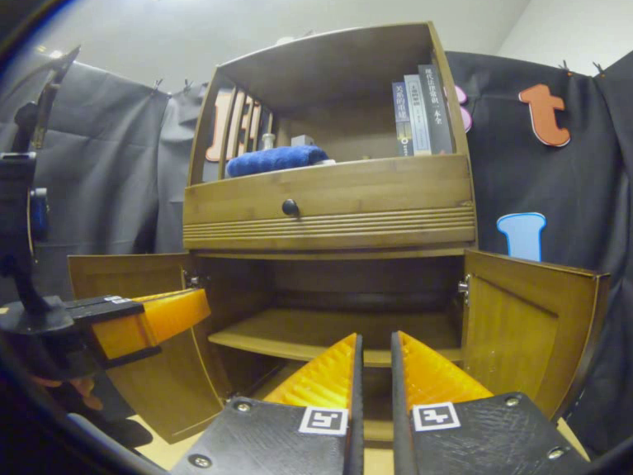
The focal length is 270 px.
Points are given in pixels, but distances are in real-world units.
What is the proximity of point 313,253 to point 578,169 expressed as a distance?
901 millimetres

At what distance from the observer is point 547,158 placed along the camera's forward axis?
1.871 feet

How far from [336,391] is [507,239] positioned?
78.0 centimetres

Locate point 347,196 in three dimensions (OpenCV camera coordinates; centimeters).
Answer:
(4.6, -7.0, 38.7)

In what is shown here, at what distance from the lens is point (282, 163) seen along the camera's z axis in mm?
455

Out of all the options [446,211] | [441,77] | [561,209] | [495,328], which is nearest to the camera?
[495,328]

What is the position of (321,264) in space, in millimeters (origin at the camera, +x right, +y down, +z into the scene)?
(12, 87, 736)

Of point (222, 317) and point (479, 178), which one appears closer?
point (222, 317)

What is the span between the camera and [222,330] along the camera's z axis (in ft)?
1.841

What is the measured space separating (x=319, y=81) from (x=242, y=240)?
23.12 inches

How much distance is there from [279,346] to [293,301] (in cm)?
26.2

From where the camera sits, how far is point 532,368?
12.8 cm

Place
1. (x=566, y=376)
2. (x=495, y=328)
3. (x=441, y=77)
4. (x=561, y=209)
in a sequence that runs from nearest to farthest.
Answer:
(x=566, y=376) → (x=495, y=328) → (x=441, y=77) → (x=561, y=209)

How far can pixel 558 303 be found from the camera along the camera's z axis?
11.0 cm

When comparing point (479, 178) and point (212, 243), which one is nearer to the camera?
point (212, 243)

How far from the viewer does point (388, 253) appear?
0.369 m

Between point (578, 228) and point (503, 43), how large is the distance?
98.02 inches

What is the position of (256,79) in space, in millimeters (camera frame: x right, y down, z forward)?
(-211, -530, 659)

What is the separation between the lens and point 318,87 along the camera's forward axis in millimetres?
701

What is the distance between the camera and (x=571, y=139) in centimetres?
52.1

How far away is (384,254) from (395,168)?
146 millimetres

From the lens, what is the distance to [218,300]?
566mm

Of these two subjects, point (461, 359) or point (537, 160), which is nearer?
point (461, 359)
